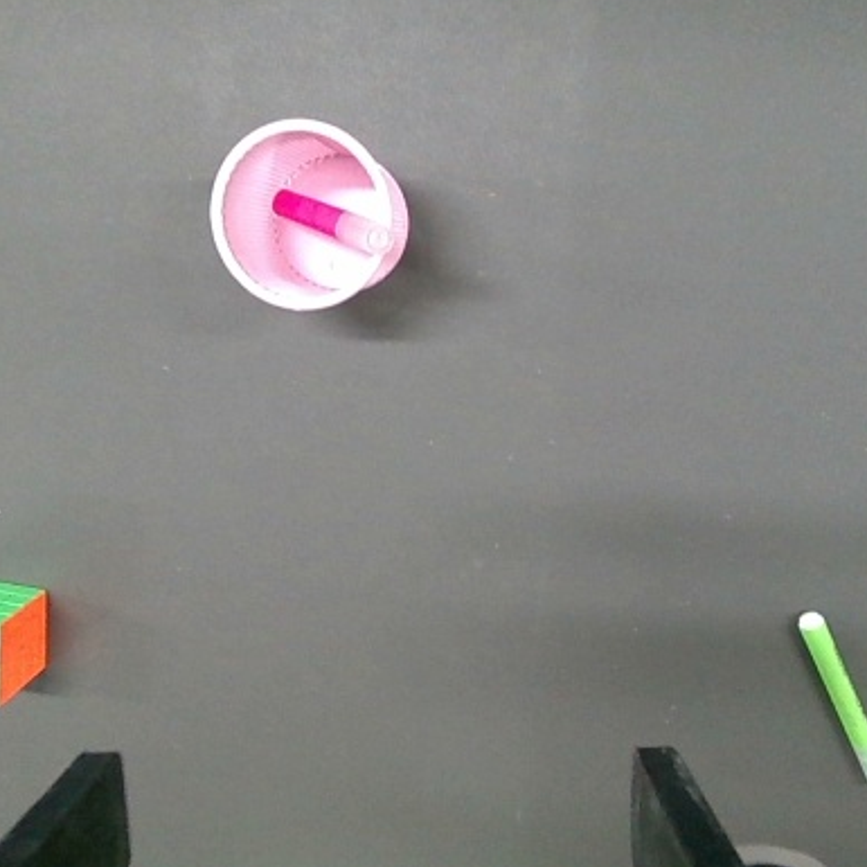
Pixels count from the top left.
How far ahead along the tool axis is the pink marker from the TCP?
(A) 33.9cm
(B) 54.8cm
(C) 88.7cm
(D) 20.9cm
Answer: (A) 33.9cm
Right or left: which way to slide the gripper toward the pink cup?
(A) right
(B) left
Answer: (B) left
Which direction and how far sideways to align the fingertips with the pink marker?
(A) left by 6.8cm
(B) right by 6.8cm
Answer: (A) left by 6.8cm
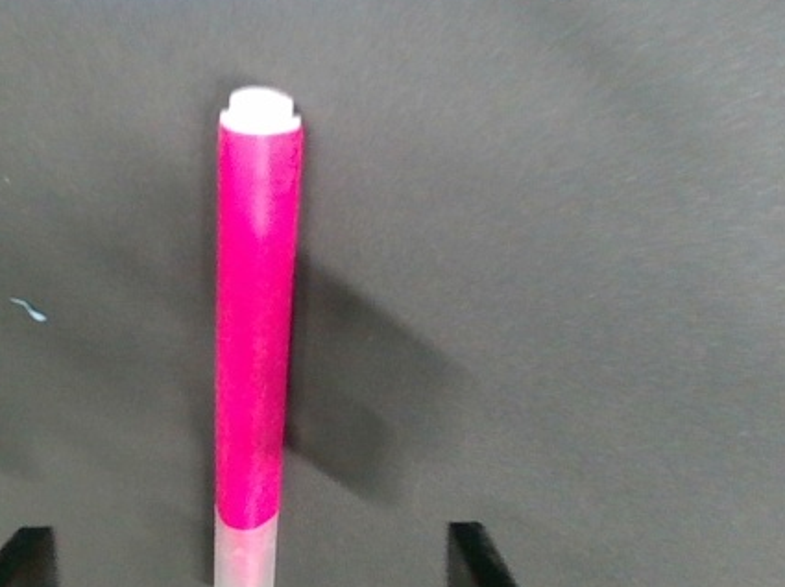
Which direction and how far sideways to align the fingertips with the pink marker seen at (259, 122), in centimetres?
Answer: Right by 0.3cm
